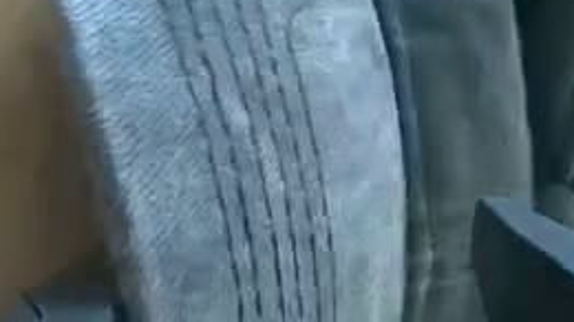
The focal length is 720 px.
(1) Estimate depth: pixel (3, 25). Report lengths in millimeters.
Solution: 136mm.
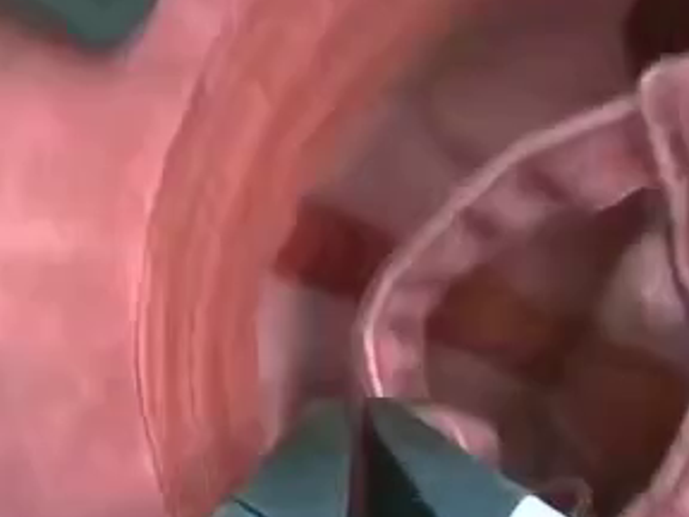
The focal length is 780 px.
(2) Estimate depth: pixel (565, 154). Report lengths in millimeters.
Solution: 108mm.
